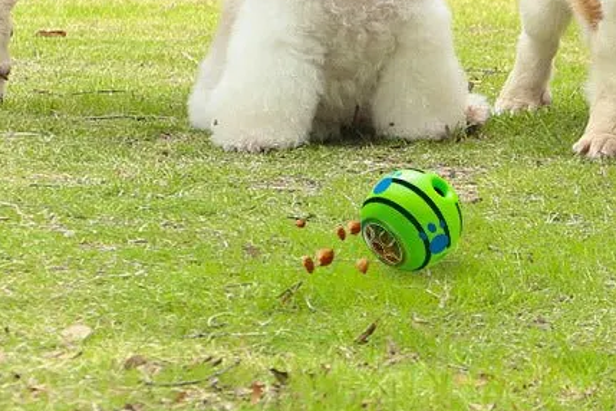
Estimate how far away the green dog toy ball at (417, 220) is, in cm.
898.4
